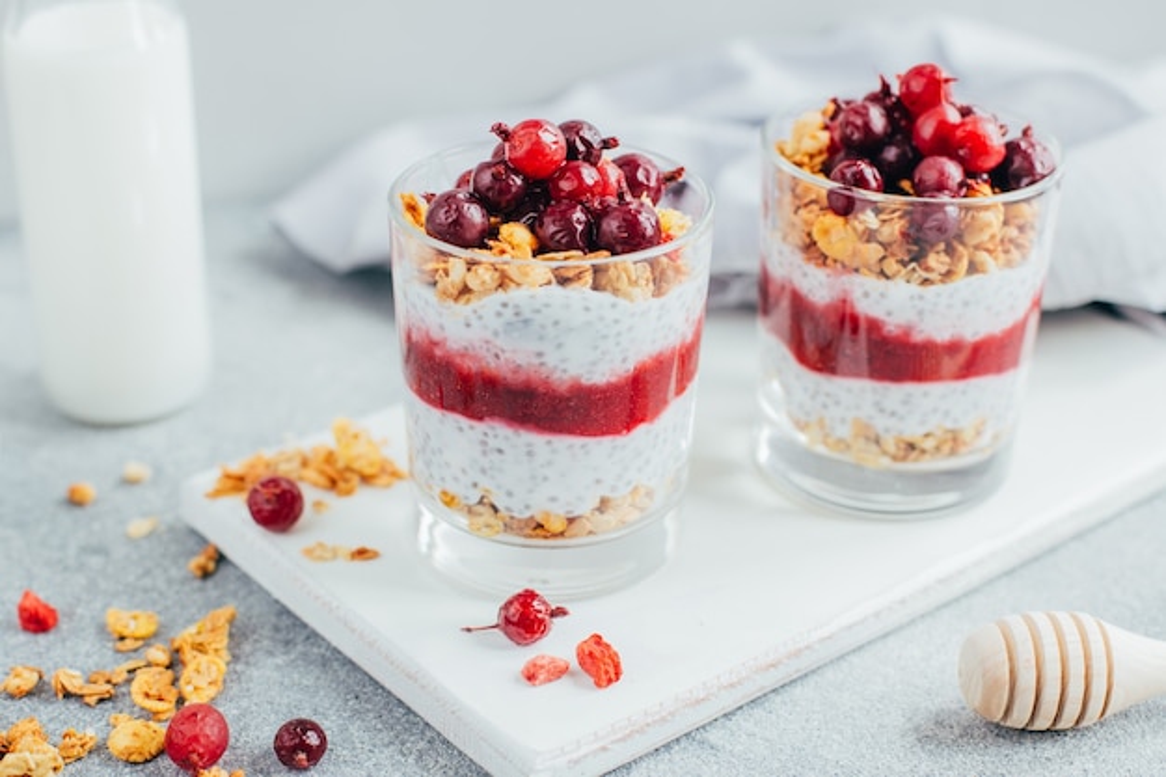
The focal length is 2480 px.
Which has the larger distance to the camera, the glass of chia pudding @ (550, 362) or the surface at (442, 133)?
The surface at (442, 133) is further.
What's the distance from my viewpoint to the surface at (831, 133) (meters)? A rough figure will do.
I'd say 0.65 m.
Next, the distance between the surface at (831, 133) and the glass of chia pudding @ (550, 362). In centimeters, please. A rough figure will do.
Somewhere around 12 cm.
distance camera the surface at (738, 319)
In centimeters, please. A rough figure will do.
Close to 78 cm.
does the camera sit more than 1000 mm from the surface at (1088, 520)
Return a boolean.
False
